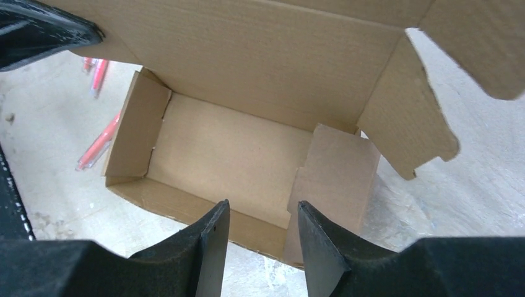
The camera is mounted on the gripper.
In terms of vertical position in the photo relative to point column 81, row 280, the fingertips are further up.
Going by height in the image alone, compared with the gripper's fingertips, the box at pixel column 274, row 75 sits higher.
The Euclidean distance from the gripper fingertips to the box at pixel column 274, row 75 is 0.08 m.
